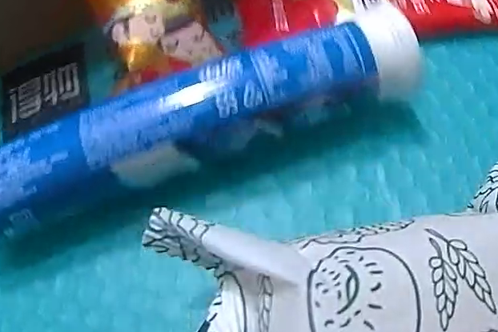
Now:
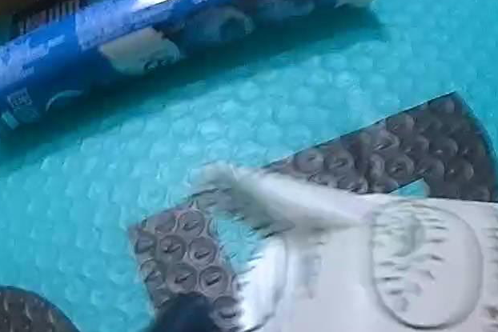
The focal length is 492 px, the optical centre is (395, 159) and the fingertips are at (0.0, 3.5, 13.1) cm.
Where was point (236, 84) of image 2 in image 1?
[265, 198]
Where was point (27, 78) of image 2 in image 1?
[30, 197]
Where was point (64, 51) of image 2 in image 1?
[70, 169]
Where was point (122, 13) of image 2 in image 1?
[135, 124]
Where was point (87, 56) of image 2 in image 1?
[97, 175]
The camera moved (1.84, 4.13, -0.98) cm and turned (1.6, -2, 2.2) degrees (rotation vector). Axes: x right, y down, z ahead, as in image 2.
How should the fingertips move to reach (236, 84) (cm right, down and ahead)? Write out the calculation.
Same point in image 1: (265, 198)
Lens distortion: small
Without the rotation = (265, 198) rotated by (-1.6, 2, -2.2) degrees = (285, 216)
Parallax in y = 216 - 84 = 132 px
Pixels from centre = 216 - 159 = 57 px
Depth = (focal length * move down - pixels from centre * move ahead) / parallax = (492 * 4.13 - 57 * (-0.98)) / 132 = (2031.96 - (-55.86)) / 132 = 2087.82 / 132 = 15.8 cm
Right of the camera ≈ -5.4 cm
Down from the camera ≈ -2.5 cm
Offset = (right, down, depth) - fingertips = (-5.4, -2.5, 15.8) - (0.0, 3.5, 13.1) = (-5.4, -6.0, 2.7) cm
Between the fingers? no
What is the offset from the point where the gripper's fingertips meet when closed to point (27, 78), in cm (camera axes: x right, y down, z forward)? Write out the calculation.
Same point in image 1: (30, 197)
Lens distortion: too large to triangulate
Depth by eye ≈ 11.7 cm
Right of the camera ≈ -11.2 cm
Down from the camera ≈ -2.5 cm
Offset = (right, down, depth) - fingertips = (-11.2, -2.5, 11.7) - (0.0, 3.5, 13.1) = (-11.2, -6.0, -1.4) cm
Between the fingers? no
